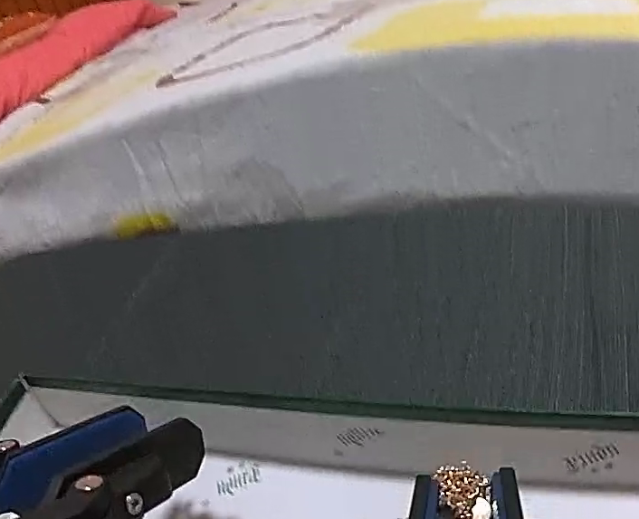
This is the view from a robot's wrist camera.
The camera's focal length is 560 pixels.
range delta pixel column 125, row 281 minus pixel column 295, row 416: 225 mm.
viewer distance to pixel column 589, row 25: 316 mm.
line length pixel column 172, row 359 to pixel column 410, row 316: 133 mm.
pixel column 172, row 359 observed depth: 297 mm.
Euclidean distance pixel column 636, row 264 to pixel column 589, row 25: 176 mm.
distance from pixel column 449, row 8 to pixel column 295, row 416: 414 mm.
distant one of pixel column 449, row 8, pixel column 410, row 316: Pixel column 449, row 8.
